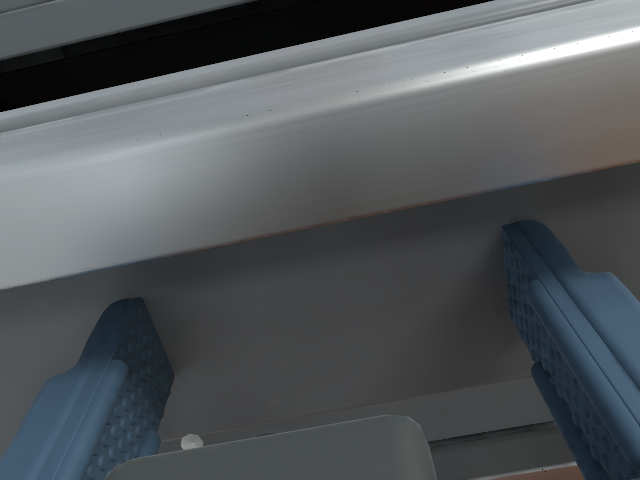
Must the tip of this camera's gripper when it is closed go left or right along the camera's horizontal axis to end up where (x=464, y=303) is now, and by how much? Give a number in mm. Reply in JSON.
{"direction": "right", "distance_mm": 37}

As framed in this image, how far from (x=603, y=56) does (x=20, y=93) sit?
568 millimetres

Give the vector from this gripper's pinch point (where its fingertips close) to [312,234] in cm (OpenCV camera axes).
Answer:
(-0.4, -1.9, -1.0)

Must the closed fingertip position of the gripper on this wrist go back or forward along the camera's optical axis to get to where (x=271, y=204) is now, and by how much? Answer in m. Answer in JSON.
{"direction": "back", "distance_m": 0.050}

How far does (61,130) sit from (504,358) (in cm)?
12.9

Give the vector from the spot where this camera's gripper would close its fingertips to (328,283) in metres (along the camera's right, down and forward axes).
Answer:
(0.000, -0.006, -0.003)

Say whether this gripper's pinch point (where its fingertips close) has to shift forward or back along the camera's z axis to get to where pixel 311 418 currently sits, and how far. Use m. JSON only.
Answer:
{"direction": "forward", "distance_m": 0.264}

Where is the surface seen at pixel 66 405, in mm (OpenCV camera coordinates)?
(-51, 34, 118)

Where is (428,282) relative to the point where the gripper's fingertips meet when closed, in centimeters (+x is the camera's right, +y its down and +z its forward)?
(2.7, -0.6, -0.3)

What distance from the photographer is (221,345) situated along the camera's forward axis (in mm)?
163

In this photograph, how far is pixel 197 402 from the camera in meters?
0.172

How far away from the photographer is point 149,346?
153 millimetres

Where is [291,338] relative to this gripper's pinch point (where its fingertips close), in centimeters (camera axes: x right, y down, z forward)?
(-1.0, 1.0, 0.5)

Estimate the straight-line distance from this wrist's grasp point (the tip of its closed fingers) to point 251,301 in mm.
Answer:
21

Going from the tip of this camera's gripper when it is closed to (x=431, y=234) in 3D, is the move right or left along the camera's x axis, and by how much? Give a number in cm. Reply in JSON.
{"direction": "right", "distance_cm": 2.6}

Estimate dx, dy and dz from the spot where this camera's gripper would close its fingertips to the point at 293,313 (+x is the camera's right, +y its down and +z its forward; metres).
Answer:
(-0.009, 0.003, 0.001)

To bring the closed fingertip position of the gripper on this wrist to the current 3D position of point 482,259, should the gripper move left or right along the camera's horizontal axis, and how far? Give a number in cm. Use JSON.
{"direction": "right", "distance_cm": 4.0}

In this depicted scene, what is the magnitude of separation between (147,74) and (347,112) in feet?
1.606

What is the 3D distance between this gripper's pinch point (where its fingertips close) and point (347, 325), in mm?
9

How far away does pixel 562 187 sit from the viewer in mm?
143
